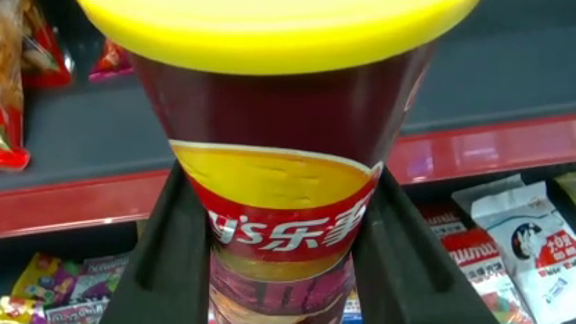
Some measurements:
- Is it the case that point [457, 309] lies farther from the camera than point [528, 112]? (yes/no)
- no
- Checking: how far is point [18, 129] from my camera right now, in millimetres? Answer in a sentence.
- The camera is separated from point [18, 129] by 394 mm.
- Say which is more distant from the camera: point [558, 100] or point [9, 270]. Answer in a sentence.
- Between point [558, 100] and point [9, 270], the more distant from the lens is point [9, 270].
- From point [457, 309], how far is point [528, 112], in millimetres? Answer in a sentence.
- The real-world distance between point [457, 309] and point [528, 112] is approximately 352 mm.
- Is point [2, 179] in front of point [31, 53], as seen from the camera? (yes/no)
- yes
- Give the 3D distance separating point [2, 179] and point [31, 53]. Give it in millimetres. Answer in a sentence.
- Point [31, 53] lies at a distance from point [2, 179] of about 176 mm.
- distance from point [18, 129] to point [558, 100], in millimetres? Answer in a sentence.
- The vector from point [18, 129] to point [558, 100] has a length of 472 mm.
